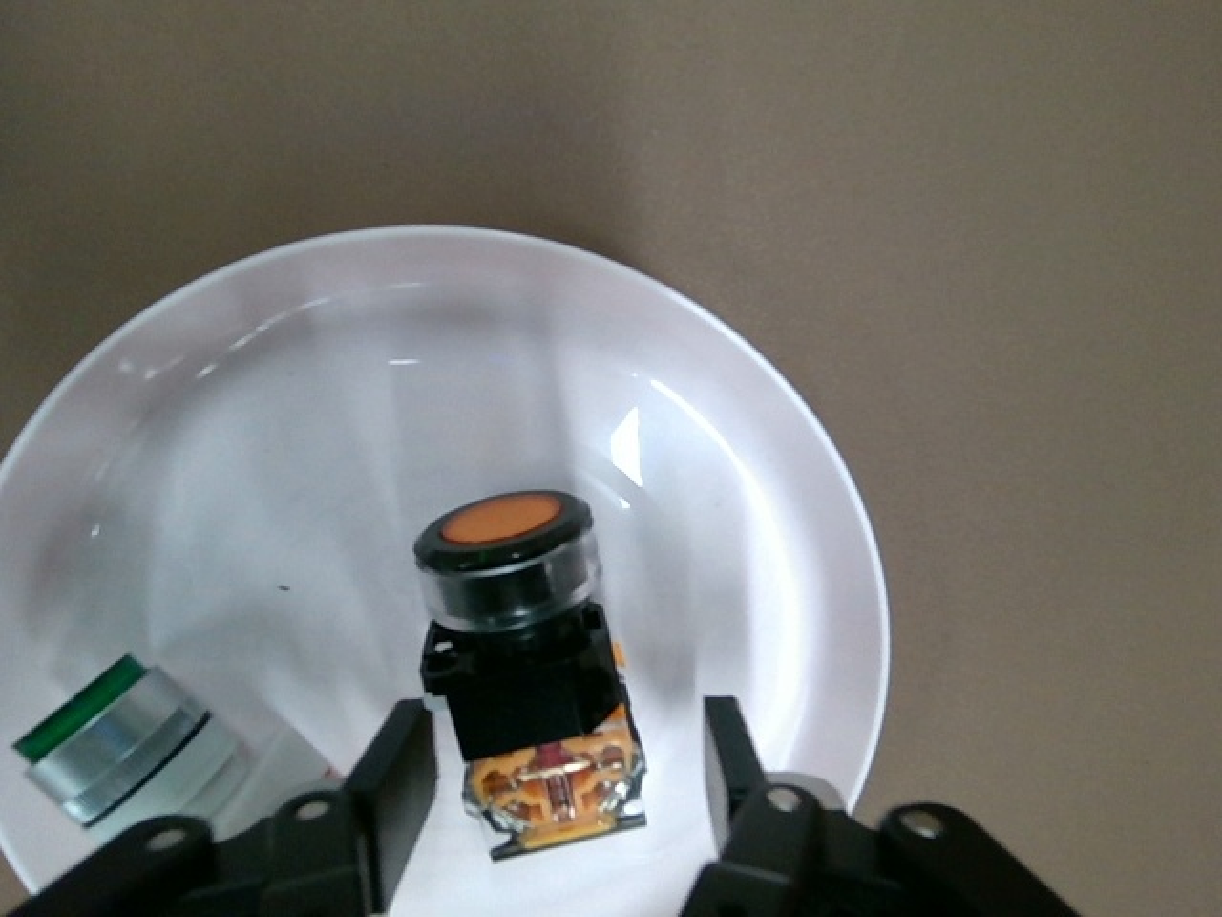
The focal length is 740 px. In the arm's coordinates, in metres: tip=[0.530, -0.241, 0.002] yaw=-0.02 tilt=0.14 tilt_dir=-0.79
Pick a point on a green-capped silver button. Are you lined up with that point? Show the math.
Green-capped silver button: at (105, 734)
Where the gripper would land: (566, 730)
Error right in the image ≈ -0.083 m
Error up in the image ≈ 0.018 m
Image right, in the arm's axes = (cos(yaw), sin(yaw)) = (cos(-0.02), sin(-0.02)) = (1.000, -0.020)
Image up, in the arm's axes = (-sin(yaw), cos(yaw)) = (0.020, 1.000)
Move = error right × image right + error up × image up = -0.083 × (1.000, -0.020) + 0.018 × (0.020, 1.000) = (-0.083, 0.020) m
Goal = tip + move = (0.530, -0.241) + (-0.083, 0.020) = (0.447, -0.221) m
Distance to move = √((-0.083)² + 0.020²) = 0.085 m
Lined up (within 0.02 m)? 0.085 ≥ 0.02, so no
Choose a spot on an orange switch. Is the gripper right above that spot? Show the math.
Orange switch: at (512, 640)
Where the gripper would land: (566, 730)
Error right in the image ≈ -0.011 m
Error up in the image ≈ 0.034 m
Image right, in the arm's axes = (cos(yaw), sin(yaw)) = (cos(-0.02), sin(-0.02)) = (1.000, -0.020)
Image up, in the arm's axes = (-sin(yaw), cos(yaw)) = (0.020, 1.000)
Move = error right × image right + error up × image up = -0.011 × (1.000, -0.020) + 0.034 × (0.020, 1.000) = (-0.010, 0.034) m
Goal = tip + move = (0.530, -0.241) + (-0.010, 0.034) = (0.520, -0.207) m
Distance to move = √((-0.010)² + 0.034²) = 0.035 m
Lined up (within 0.02 m)? 0.035 ≥ 0.02, so no
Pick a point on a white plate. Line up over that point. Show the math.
White plate: at (289, 440)
Where the gripper would land: (566, 730)
Error right in the image ≈ -0.054 m
Error up in the image ≈ 0.067 m
Image right, in the arm's axes = (cos(yaw), sin(yaw)) = (cos(-0.02), sin(-0.02)) = (1.000, -0.020)
Image up, in the arm's axes = (-sin(yaw), cos(yaw)) = (0.020, 1.000)
Move = error right × image right + error up × image up = -0.054 × (1.000, -0.020) + 0.067 × (0.020, 1.000) = (-0.053, 0.068) m
Goal = tip + move = (0.530, -0.241) + (-0.053, 0.068) = (0.477, -0.173) m
Distance to move = √((-0.053)² + 0.068²) = 0.086 m
Lined up before the move (within 0.02 m)? 0.086 ≥ 0.02, so no
